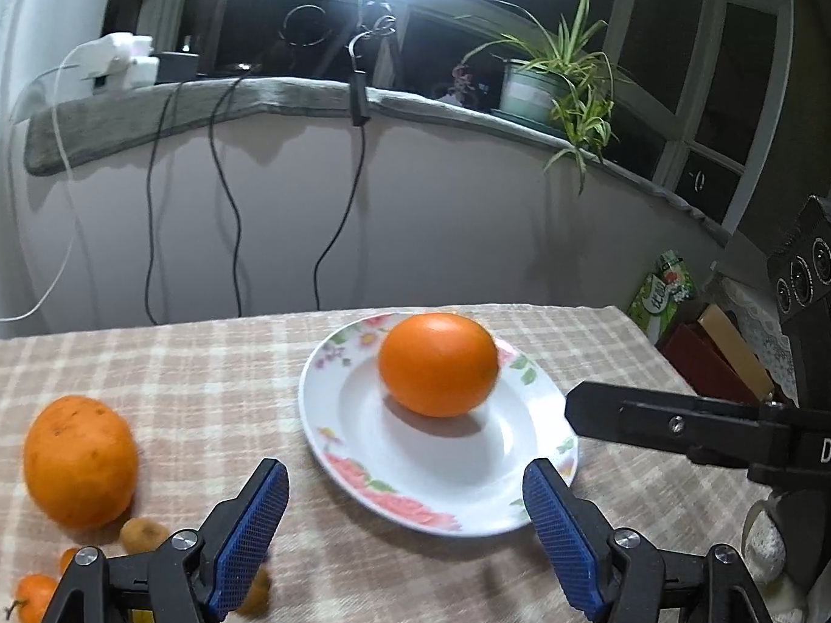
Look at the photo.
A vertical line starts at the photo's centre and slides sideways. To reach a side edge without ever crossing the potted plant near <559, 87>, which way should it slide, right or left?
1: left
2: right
1: left
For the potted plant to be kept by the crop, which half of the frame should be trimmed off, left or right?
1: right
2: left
2: left
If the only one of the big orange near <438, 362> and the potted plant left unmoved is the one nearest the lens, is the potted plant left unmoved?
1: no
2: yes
1: no
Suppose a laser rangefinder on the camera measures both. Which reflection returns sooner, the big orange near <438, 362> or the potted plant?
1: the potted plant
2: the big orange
2: the big orange
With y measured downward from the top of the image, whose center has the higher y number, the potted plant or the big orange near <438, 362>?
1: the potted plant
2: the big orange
2: the big orange
